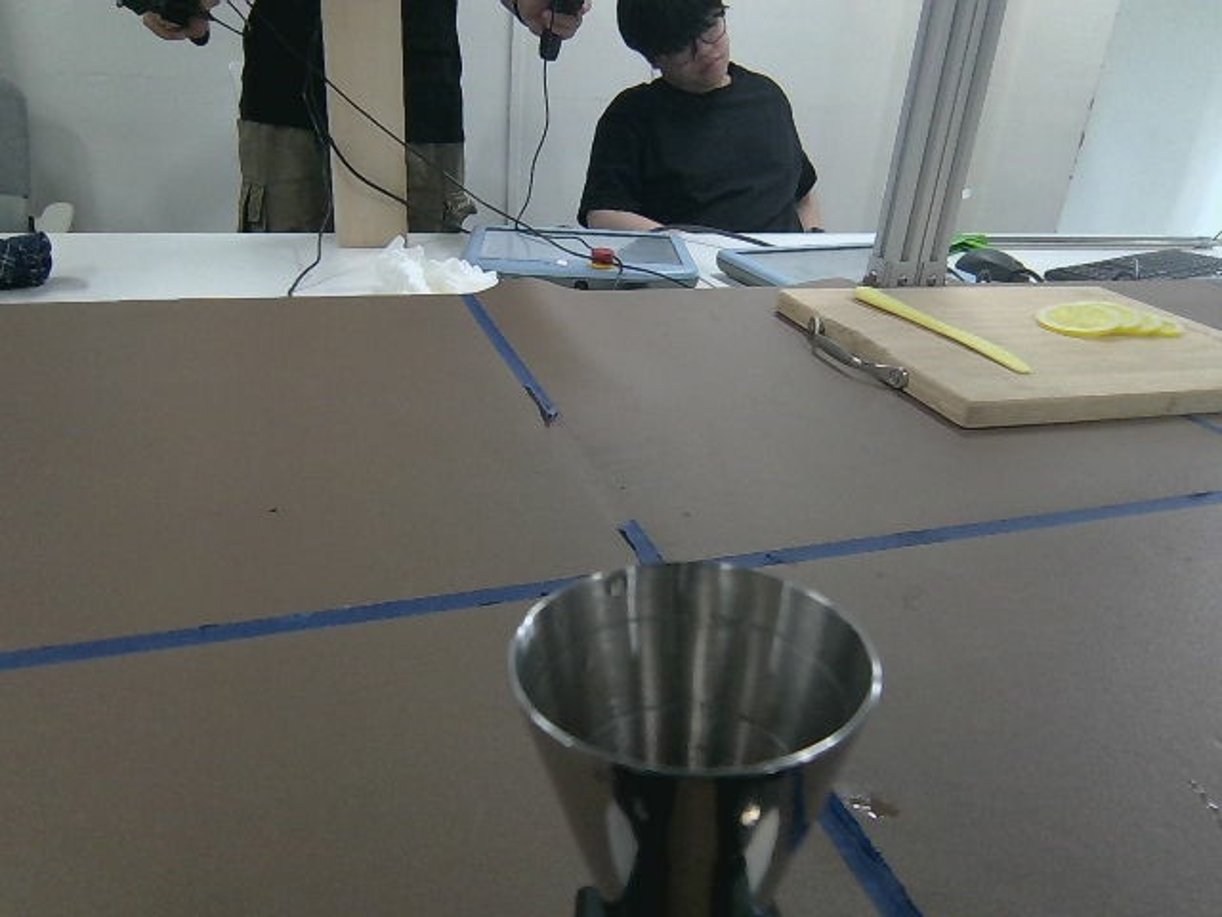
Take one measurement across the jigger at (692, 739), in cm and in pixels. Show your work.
Actual size ≈ 5.6 cm
Edge pixels: (535, 739), (850, 739)
Size in pixels = 850 - 535 = 315 px
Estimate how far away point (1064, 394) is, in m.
0.53
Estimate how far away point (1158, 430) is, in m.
0.54
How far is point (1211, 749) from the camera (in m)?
0.29
